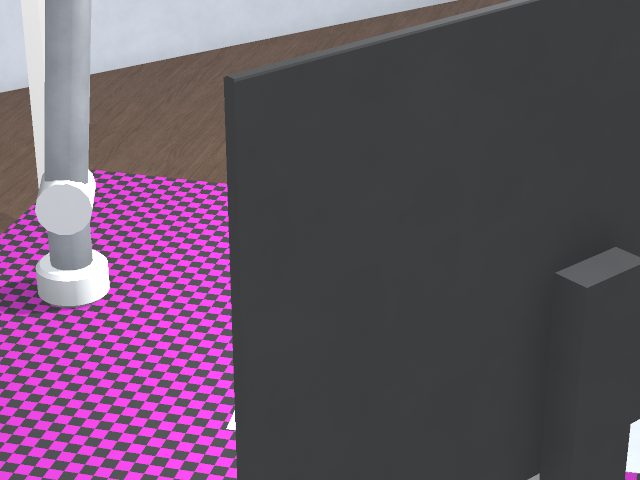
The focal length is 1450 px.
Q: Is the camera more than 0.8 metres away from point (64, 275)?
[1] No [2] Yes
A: [2]
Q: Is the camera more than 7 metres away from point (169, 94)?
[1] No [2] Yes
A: [1]
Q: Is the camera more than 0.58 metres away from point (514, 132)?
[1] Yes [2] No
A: [1]
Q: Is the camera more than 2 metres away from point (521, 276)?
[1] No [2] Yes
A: [1]
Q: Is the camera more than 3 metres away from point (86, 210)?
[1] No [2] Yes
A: [1]
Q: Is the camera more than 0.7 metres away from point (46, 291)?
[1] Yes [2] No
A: [1]
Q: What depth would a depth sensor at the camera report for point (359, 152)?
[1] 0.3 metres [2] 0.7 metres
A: [2]
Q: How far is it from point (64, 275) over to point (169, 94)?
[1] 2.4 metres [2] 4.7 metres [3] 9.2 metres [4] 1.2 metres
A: [1]
